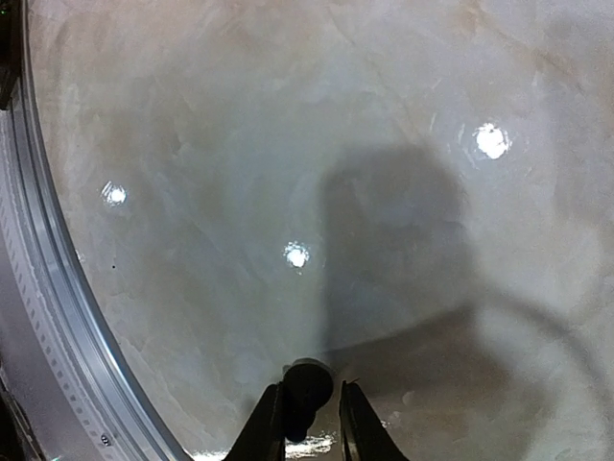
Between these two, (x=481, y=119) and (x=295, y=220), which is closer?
(x=481, y=119)

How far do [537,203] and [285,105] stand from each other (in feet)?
0.25

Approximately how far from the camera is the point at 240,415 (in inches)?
4.65

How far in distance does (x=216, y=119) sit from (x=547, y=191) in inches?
4.05

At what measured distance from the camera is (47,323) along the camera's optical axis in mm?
187

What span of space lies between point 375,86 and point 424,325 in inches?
2.66

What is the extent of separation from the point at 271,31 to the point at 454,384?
4.87 inches

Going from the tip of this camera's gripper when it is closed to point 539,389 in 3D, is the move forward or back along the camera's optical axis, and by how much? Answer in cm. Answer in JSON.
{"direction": "back", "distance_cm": 2.0}

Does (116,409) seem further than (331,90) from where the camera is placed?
Yes

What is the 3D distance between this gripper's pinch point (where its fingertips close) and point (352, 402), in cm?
1.9

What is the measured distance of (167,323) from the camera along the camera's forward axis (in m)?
0.13

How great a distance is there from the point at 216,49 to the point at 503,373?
140 millimetres

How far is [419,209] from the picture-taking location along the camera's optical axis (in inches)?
3.27

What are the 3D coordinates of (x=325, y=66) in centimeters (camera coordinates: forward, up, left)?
(8.7, 4.7, -0.5)

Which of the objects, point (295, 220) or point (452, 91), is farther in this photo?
point (295, 220)

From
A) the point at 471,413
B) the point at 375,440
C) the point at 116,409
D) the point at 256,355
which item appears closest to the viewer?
the point at 375,440

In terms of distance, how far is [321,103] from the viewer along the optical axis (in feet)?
0.29

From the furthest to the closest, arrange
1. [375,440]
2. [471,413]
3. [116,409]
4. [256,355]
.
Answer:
[116,409] > [256,355] > [471,413] > [375,440]

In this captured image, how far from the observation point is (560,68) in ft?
0.20

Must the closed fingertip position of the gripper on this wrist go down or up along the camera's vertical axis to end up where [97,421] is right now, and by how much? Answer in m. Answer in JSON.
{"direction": "down", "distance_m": 0.090}

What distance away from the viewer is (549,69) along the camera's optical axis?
0.06m

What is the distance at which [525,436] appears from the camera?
7.6 centimetres

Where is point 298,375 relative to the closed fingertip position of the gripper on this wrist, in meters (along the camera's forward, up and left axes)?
(0.004, 0.006, 0.004)

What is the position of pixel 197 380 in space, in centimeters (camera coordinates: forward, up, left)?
(12.5, -6.5, 4.8)

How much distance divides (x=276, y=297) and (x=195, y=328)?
42mm

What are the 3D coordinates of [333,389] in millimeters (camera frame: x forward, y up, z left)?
(99, -53, -8)

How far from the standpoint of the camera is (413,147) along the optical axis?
0.267 feet
